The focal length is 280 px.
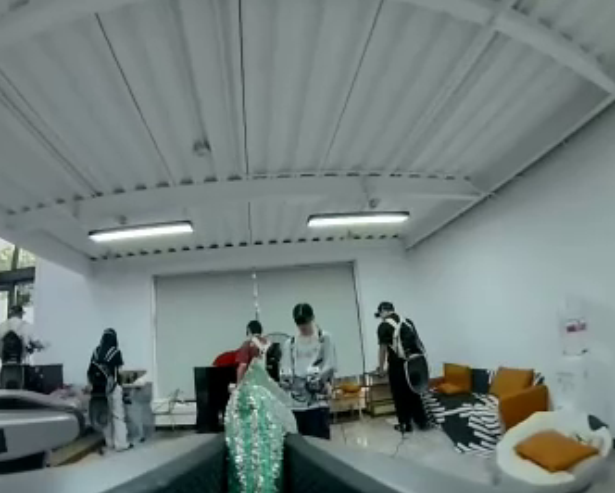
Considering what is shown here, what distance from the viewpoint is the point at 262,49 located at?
1.513m

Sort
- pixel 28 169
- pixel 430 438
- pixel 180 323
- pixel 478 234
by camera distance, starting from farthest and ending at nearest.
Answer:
1. pixel 180 323
2. pixel 478 234
3. pixel 430 438
4. pixel 28 169

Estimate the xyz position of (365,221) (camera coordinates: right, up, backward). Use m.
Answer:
(0.649, 0.283, -3.156)

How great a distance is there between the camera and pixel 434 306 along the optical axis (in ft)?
14.103

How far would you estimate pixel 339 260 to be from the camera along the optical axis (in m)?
4.779

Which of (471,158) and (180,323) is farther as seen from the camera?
(180,323)

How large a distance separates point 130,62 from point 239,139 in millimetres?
1024

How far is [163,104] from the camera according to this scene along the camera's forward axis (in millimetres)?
1714

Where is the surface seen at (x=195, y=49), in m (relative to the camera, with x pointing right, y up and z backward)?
(-0.594, 1.163, -1.405)

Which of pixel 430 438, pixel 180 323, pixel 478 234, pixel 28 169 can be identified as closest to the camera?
pixel 28 169

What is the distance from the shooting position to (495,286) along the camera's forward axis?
3136 millimetres

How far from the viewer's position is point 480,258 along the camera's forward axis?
11.143 ft

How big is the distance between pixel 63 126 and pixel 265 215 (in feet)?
8.086

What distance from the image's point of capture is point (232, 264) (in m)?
4.471

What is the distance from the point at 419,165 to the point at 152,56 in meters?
2.580

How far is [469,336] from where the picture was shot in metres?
3.500

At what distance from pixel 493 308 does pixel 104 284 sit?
5.813 meters

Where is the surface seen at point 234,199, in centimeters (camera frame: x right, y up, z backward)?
(-70.7, 47.7, -269.8)

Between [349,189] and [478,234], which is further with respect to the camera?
[478,234]

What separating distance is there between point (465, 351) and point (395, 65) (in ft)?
11.598

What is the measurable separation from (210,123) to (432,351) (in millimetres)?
4449

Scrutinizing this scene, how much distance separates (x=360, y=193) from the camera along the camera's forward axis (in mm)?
2930

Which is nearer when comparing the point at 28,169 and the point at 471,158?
the point at 28,169
